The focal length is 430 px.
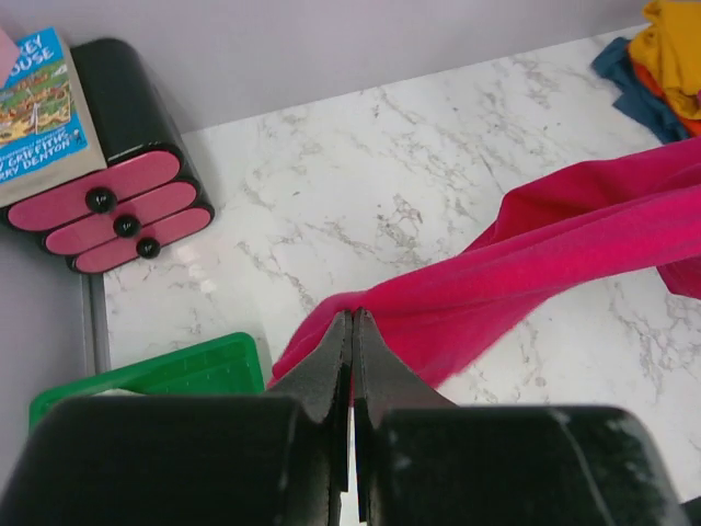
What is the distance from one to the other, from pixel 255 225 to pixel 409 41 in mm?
380

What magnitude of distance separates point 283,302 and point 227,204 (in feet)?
0.593

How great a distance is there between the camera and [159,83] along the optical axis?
60.7cm

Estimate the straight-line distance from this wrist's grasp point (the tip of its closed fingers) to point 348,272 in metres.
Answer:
0.442

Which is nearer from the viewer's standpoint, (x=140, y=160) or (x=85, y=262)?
(x=140, y=160)

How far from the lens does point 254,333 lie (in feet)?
1.821

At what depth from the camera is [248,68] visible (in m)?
0.630

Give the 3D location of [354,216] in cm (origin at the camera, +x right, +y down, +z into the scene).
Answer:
(-0.3, -7.0, 62.8)

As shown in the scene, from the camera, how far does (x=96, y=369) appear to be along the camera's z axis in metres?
0.553

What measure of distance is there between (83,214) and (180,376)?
0.219 m

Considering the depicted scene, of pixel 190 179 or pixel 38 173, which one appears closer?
pixel 38 173

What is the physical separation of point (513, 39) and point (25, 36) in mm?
711

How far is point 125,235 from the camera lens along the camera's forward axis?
512mm

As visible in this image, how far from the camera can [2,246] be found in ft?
1.578

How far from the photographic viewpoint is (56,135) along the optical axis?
42.1cm

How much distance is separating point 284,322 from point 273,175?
0.772 ft

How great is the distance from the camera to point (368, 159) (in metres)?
0.672

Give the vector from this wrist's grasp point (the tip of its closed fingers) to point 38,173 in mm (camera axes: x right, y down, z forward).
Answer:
(-305, -106, 260)

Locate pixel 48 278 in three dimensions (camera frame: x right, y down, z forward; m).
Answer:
(-0.397, 0.018, 0.547)

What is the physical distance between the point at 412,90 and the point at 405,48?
0.069 metres

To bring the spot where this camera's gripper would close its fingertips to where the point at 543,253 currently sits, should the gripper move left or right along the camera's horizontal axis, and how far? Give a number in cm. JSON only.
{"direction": "right", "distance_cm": 7.2}

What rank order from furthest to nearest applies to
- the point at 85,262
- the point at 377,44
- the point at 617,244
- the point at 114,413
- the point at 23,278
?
the point at 377,44, the point at 85,262, the point at 23,278, the point at 617,244, the point at 114,413

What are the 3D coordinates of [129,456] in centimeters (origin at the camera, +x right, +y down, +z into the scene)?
(-1.6, 1.4, 3.1)

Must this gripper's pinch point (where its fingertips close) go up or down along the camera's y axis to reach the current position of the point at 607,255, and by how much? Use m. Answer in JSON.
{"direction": "up", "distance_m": 0.022}

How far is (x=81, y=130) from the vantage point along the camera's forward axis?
1.373 ft

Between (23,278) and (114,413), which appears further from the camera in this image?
(23,278)

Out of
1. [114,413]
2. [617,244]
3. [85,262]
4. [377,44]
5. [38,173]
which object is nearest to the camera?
[114,413]
